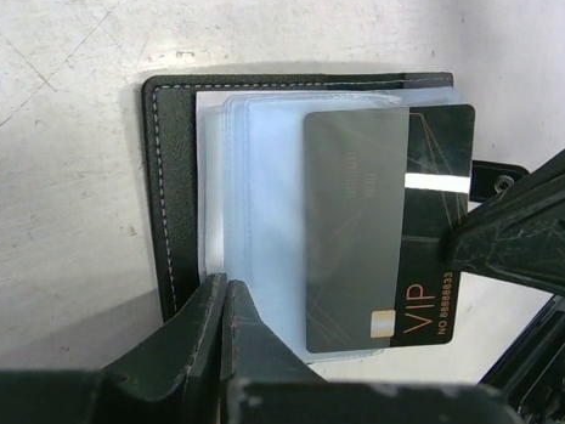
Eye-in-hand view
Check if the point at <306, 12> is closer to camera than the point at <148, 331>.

no

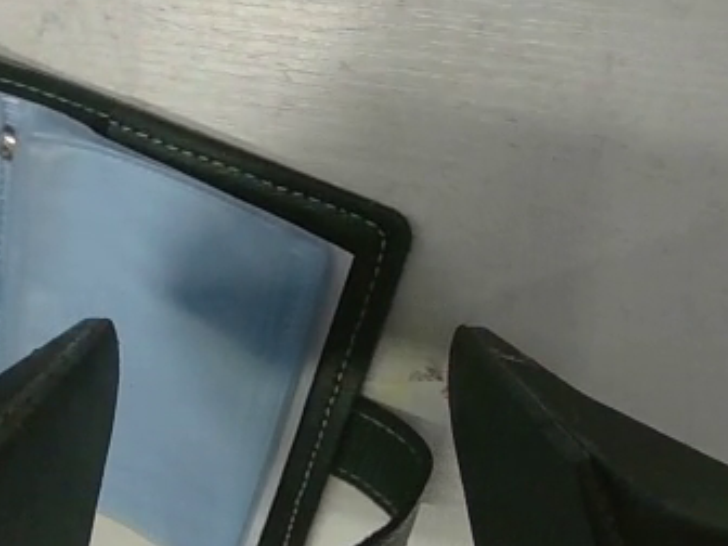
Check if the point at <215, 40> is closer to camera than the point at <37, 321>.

yes

